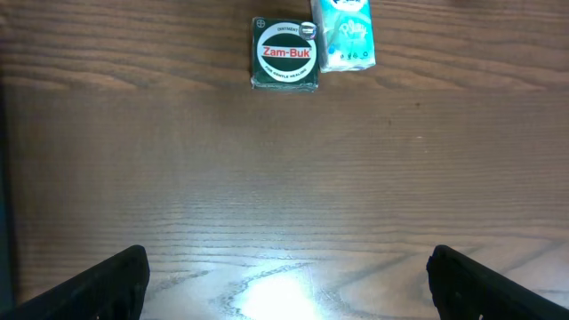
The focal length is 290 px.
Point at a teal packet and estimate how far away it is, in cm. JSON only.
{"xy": [342, 16], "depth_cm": 26.7}
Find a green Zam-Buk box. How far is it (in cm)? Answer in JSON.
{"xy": [285, 58], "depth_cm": 27.0}
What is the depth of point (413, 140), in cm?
31.3
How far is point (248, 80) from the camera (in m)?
0.290
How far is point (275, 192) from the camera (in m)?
0.297
